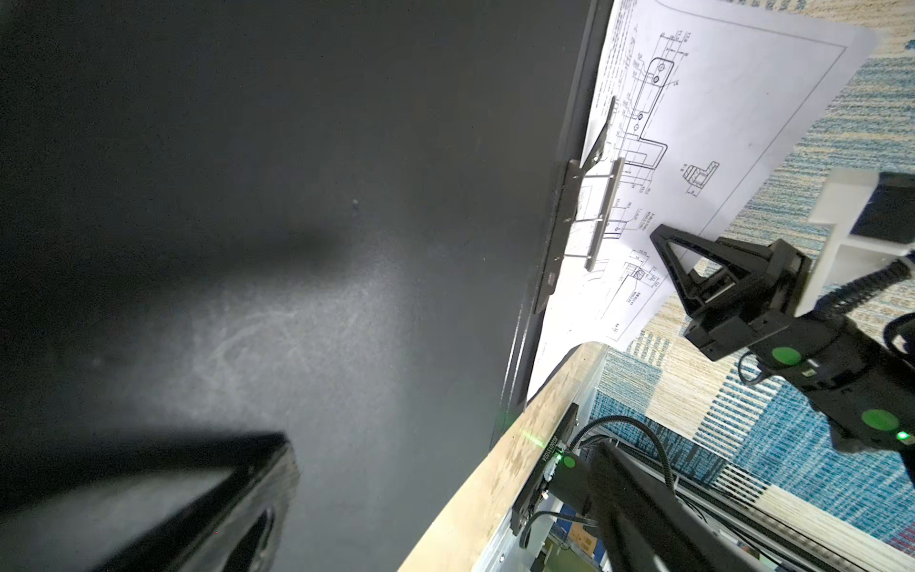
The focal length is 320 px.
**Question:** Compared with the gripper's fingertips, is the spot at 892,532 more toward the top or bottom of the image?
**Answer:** bottom

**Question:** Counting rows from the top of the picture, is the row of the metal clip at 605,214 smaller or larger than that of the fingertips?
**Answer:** smaller

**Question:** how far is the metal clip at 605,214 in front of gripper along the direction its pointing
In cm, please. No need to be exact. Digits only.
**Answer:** 18

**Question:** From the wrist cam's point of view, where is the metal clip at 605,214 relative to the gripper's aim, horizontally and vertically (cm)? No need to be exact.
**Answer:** right 13, up 2

